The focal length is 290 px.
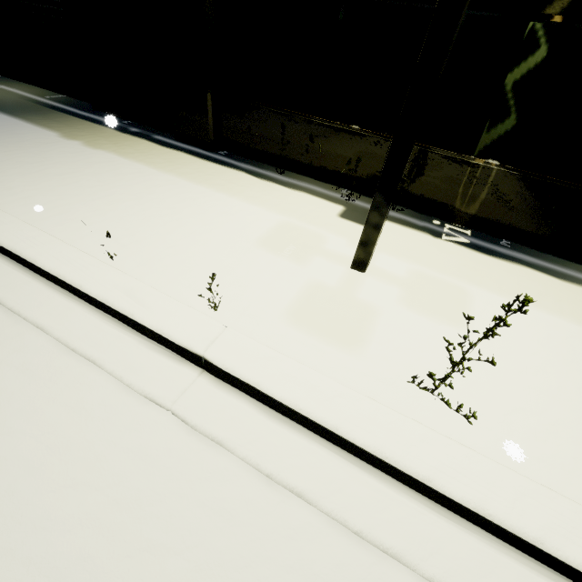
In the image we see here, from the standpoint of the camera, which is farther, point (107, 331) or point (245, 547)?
point (107, 331)

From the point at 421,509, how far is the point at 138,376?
225cm

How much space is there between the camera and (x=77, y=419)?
2.12 meters

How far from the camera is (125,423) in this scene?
2148mm

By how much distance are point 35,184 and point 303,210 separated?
3.68 meters

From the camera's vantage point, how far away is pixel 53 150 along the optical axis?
482 centimetres

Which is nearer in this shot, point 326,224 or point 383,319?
point 383,319

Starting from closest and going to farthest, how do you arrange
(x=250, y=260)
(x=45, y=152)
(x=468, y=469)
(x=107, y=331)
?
(x=468, y=469), (x=107, y=331), (x=250, y=260), (x=45, y=152)

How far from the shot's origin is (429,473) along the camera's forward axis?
1.87 meters

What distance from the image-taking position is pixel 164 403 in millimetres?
2219

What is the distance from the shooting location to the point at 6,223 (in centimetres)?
322

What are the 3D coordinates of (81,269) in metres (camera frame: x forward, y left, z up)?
(2.83, 2.04, 0.21)

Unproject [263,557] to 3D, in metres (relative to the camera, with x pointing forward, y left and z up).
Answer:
(1.70, 0.16, -1.56)

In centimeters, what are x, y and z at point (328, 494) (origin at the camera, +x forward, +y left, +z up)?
(191, -25, -133)

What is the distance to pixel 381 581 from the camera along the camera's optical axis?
1693 millimetres

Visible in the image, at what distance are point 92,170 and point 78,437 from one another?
4.07 metres

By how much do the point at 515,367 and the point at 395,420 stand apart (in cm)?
140

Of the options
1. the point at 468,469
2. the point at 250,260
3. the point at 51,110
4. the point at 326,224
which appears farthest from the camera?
the point at 51,110

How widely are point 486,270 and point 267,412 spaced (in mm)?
3292

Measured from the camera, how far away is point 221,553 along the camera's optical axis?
5.56 feet

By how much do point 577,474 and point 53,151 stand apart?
7.43 metres

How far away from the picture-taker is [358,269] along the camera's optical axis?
338cm

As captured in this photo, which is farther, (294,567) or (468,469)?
(468,469)
